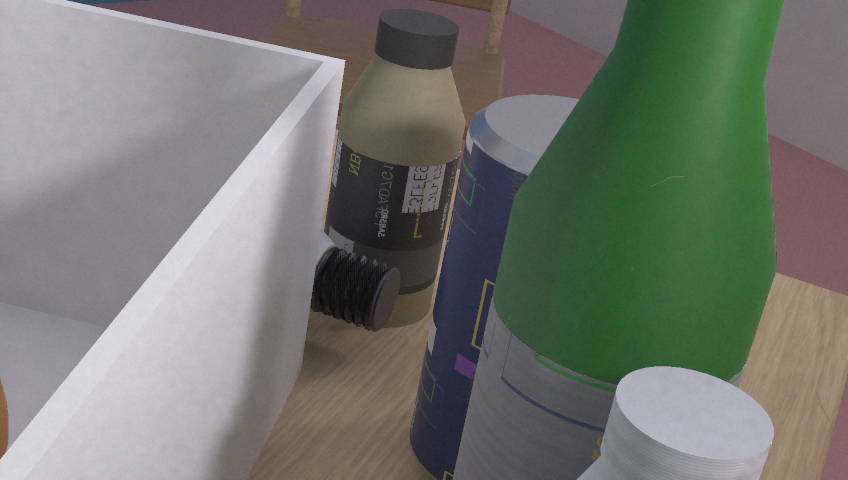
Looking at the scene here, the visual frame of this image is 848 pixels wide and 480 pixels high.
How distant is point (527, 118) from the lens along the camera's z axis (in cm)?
38.1

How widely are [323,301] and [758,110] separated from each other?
0.759ft

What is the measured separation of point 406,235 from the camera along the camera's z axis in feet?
1.58

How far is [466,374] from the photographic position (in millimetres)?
388

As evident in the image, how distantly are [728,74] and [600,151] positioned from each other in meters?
0.03

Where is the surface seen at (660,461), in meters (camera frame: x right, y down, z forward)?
(0.042, 0.040, 0.227)

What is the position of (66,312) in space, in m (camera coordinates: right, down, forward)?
(-0.130, 0.026, 0.460)

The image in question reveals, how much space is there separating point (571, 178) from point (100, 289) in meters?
0.24

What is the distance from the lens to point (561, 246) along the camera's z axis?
263mm

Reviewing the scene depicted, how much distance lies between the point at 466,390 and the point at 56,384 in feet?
0.46

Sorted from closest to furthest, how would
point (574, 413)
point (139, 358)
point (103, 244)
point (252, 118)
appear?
point (139, 358)
point (574, 413)
point (252, 118)
point (103, 244)

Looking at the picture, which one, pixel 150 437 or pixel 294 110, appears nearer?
pixel 150 437

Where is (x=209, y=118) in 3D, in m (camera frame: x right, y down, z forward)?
(-0.071, -0.040, 0.418)

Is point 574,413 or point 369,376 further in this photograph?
point 369,376

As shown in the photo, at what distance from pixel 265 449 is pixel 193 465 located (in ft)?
0.32

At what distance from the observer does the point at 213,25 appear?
3691 mm

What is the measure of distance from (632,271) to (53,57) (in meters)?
0.24

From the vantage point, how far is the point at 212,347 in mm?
312

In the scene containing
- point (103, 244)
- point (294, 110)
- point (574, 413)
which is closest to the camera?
point (574, 413)

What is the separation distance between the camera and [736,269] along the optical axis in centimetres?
26.0

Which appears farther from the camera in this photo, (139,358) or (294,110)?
(294,110)

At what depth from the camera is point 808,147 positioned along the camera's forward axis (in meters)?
3.55

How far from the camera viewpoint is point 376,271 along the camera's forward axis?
45.7cm
